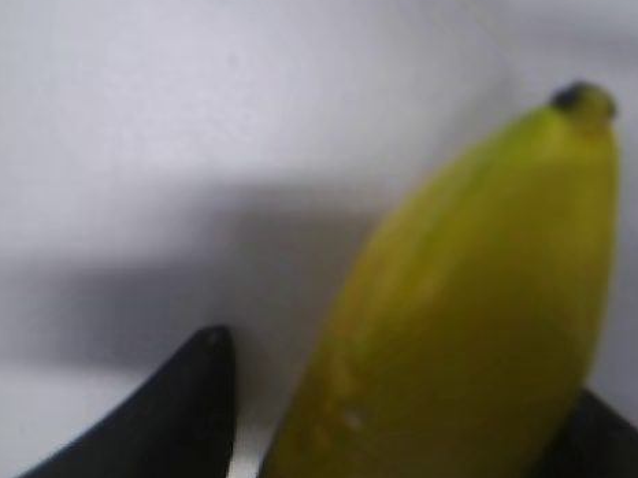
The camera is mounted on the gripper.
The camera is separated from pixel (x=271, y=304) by 0.12 m.
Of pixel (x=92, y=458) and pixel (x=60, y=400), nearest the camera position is pixel (x=92, y=458).
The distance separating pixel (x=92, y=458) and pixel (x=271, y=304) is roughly 0.05 m.
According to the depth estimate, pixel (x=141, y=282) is 0.12 m from the camera.
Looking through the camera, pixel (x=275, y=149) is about 0.11 m away.
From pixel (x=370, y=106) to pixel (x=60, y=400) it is 0.08 m.
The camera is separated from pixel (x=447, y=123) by 0.11 m.
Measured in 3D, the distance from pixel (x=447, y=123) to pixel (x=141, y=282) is 0.06 m.
